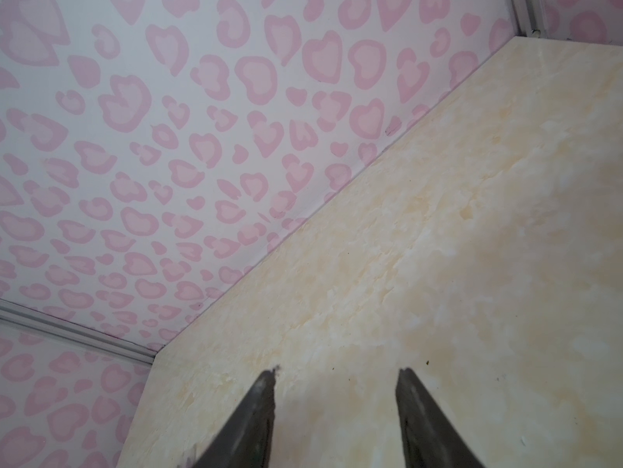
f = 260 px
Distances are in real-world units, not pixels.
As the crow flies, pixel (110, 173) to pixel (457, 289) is 637 mm.
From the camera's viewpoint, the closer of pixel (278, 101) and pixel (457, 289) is pixel (457, 289).
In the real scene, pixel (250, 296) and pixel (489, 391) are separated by 479 mm, point to point.
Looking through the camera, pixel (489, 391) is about 207 mm away.
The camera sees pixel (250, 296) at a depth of 594 mm.
